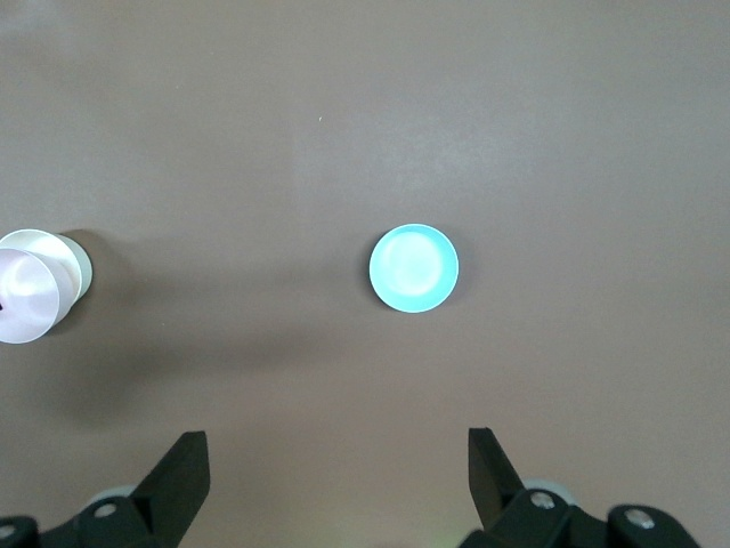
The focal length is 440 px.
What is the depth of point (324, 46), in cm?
58.1
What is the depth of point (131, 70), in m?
0.583
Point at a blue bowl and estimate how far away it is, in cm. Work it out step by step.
Position in the image: (412, 266)
Edge pixels: (368, 268), (459, 268)
Apparent size = 459 - 368 = 91 px
Physical size ≈ 12.3 cm
Distance = focal length × physical size / apparent size = 440 × 12.3 / 91 = 59.5 cm
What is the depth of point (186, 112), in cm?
59.3
